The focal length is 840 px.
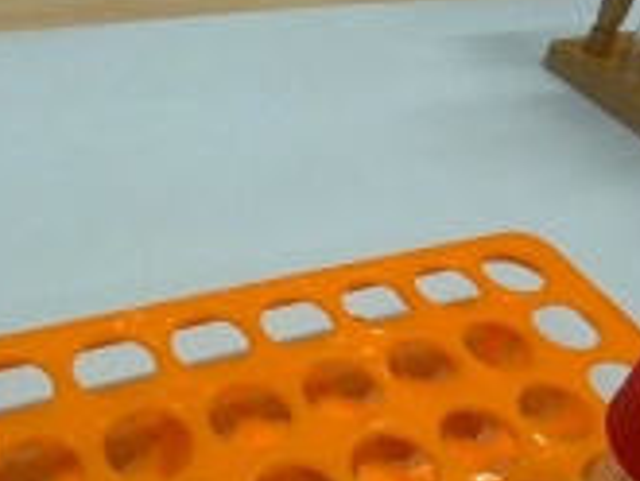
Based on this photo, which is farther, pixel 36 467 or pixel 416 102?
pixel 416 102

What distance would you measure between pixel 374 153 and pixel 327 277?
0.504ft

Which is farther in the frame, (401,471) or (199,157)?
(199,157)

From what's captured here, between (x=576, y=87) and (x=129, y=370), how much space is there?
0.974 ft

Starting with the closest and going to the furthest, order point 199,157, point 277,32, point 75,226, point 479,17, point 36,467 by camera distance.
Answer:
point 36,467, point 75,226, point 199,157, point 277,32, point 479,17

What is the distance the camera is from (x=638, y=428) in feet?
0.332

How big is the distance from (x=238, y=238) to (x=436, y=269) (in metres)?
0.095

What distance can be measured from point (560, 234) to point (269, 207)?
0.117 meters

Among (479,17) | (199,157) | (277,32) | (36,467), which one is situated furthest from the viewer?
(479,17)

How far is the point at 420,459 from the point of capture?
17.9 centimetres

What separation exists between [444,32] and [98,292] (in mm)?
282

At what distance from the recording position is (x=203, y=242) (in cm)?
29.8

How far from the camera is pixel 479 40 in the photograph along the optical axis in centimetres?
47.6

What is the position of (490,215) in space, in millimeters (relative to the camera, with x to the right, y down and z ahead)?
(68, -10, 340)

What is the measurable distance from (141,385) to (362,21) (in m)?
0.331

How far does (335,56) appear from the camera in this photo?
428mm

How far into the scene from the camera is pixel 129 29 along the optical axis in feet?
1.367

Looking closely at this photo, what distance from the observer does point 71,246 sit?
28.5cm

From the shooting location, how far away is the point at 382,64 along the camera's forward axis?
432 mm

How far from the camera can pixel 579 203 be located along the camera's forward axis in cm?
35.8

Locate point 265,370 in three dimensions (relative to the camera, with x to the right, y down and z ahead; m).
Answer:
(-0.012, 0.029, 0.189)

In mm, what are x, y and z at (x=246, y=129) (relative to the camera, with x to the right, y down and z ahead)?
(-31, -47, 360)

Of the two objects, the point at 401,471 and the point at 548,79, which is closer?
the point at 401,471
